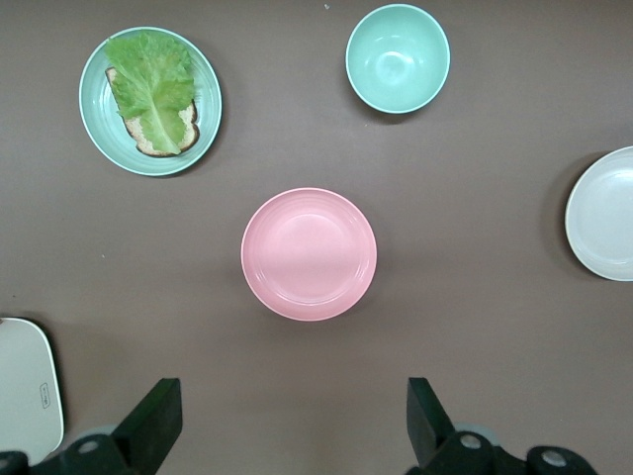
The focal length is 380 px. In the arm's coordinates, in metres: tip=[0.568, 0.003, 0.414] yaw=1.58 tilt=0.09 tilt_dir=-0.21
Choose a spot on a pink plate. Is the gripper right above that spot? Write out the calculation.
Pink plate: pixel (309, 242)
Going straight down, the gripper lands at: (318, 234)
Offset right in the image ≈ -0.014 m
Offset up in the image ≈ -0.013 m
Image right, in the arm's axes = (cos(yaw), sin(yaw)) = (cos(1.58), sin(1.58)) = (-0.009, 1.000)
Image up, in the arm's axes = (-sin(yaw), cos(yaw)) = (-1.000, -0.009)
Move = offset right × image right + offset up × image up = -0.014 × (-0.009, 1.000) + (-0.013) × (-1.000, -0.009) = (0.013, -0.014) m
Goal = tip + move = (0.568, 0.003) + (0.013, -0.014) = (0.581, -0.011) m
Length of the move = √(0.013² + (-0.014)²) = 0.019 m
Lined up (within 0.02 m)? 0.019 < 0.02, so yes
